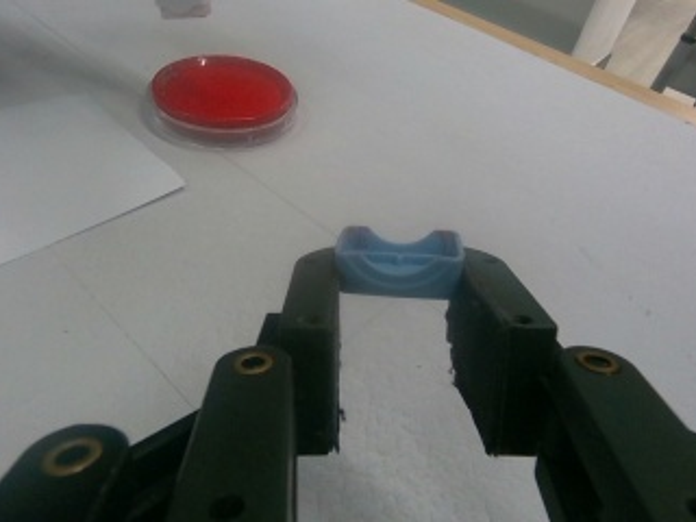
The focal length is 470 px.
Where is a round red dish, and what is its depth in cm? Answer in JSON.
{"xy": [225, 96], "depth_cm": 25.5}
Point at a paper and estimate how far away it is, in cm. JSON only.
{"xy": [14, 177], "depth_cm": 20.6}
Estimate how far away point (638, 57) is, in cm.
230.6
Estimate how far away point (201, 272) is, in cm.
18.5
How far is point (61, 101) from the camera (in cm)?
25.1
